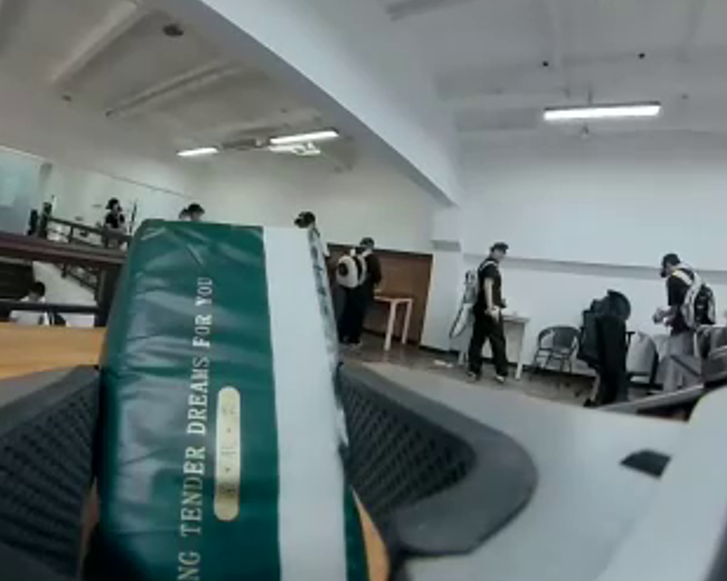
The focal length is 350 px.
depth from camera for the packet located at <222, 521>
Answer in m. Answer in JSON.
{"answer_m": 0.073}

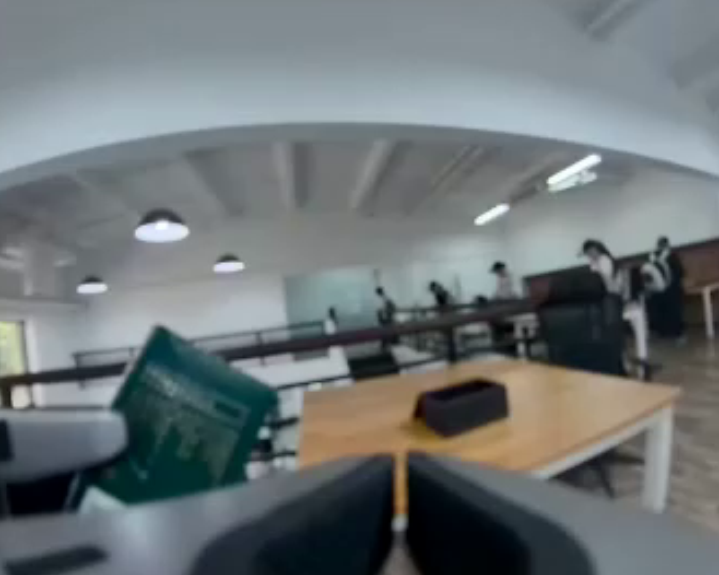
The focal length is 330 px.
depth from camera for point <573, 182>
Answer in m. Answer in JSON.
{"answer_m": 4.533}

